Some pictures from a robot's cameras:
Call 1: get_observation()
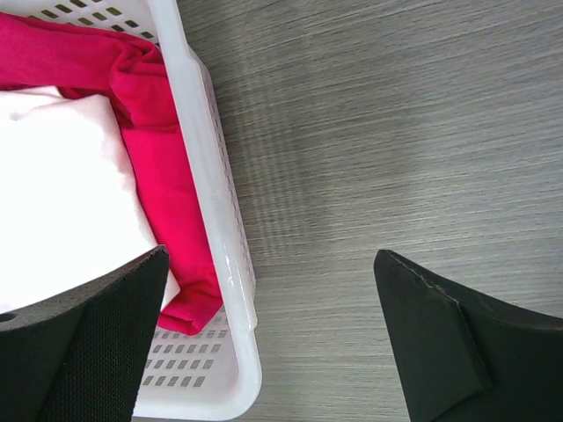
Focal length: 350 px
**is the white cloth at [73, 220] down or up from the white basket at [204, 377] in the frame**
up

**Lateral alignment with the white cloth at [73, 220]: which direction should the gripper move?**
left

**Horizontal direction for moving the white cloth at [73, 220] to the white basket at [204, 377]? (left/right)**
right

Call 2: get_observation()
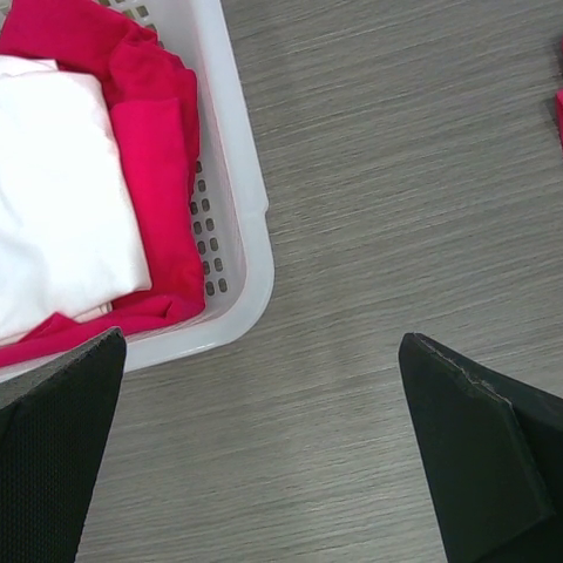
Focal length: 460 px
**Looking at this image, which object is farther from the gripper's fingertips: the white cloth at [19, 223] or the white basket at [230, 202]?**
the white cloth

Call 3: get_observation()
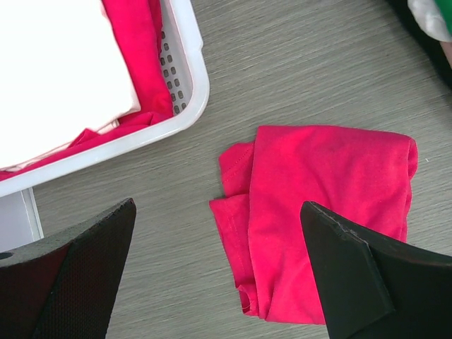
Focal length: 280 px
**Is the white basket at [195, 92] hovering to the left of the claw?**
yes

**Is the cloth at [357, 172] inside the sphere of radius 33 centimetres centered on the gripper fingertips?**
yes

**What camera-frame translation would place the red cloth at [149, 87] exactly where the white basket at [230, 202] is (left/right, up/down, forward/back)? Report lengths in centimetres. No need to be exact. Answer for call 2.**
right: 6 centimetres, down: 9 centimetres, back: 7 centimetres

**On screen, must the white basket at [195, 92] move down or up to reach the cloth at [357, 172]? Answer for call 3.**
down

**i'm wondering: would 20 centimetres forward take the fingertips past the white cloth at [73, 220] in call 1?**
yes

